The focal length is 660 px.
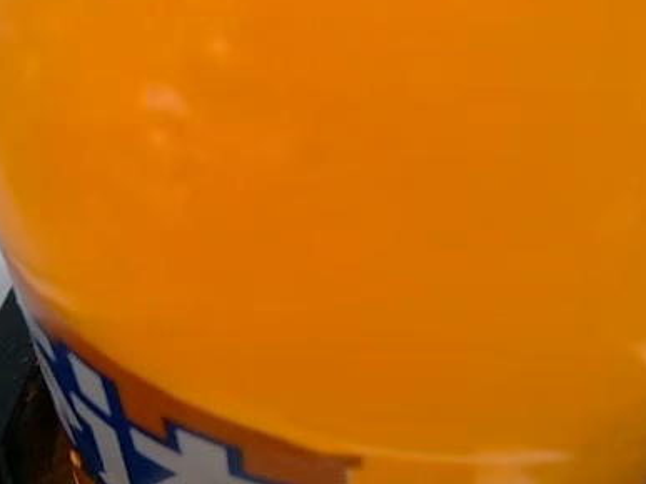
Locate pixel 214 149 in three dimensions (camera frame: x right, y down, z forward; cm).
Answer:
(-0.8, -0.7, 4.6)

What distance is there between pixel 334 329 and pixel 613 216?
21 mm

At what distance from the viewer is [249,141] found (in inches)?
1.78

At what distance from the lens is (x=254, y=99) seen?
0.147ft

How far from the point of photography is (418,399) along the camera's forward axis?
0.049 metres

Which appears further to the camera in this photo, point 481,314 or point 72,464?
point 72,464

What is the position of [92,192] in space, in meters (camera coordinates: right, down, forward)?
(-0.018, -0.004, 0.049)

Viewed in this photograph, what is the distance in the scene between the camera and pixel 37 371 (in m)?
0.066

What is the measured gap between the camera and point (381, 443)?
2.01 inches

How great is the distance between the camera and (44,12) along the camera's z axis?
48 millimetres

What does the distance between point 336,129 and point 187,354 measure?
2.0 centimetres

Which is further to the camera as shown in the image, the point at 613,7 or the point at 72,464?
the point at 72,464

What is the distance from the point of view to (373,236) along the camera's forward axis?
4.6 cm

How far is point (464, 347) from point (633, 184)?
0.016 m

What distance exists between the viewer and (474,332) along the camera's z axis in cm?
4.8

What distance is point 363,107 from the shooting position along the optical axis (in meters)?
0.044

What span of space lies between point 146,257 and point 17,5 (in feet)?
0.075

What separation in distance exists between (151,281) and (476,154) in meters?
0.025

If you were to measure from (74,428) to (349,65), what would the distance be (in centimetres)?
4.1

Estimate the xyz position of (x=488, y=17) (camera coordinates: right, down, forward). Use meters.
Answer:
(0.011, -0.015, 0.044)
